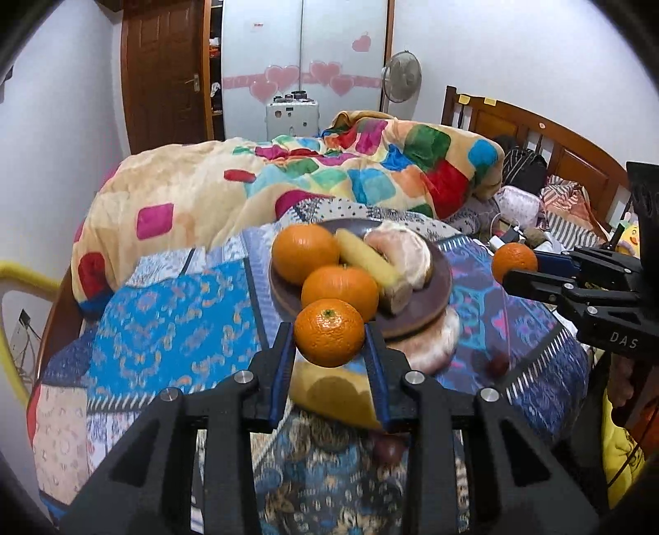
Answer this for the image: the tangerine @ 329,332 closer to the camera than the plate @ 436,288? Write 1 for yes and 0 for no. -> 1
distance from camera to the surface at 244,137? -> 174.1 cm
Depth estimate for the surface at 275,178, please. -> 50.1 cm
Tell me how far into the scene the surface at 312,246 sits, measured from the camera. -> 23.1 cm
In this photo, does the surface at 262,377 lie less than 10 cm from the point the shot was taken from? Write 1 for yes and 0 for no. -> 1
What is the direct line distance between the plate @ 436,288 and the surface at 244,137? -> 198.4 cm
